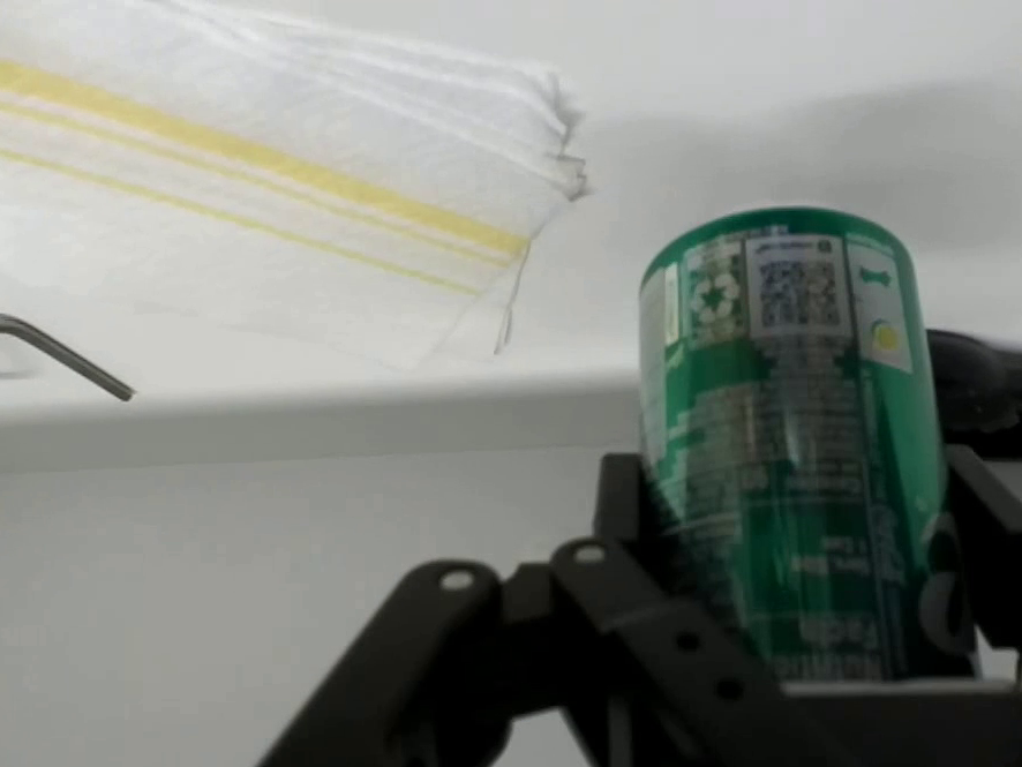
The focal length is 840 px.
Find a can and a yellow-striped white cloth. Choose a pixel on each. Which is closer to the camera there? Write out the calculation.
Can: at (796, 347), depth ≈ 14.3 cm
Yellow-striped white cloth: at (254, 196), depth ≈ 24.9 cm
Compare the depths: 14.3 < 24.9
Answer: can
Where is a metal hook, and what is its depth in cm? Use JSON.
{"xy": [13, 329], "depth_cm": 32.3}
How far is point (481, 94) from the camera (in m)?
0.21
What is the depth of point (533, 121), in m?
0.22
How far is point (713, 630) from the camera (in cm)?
9.6
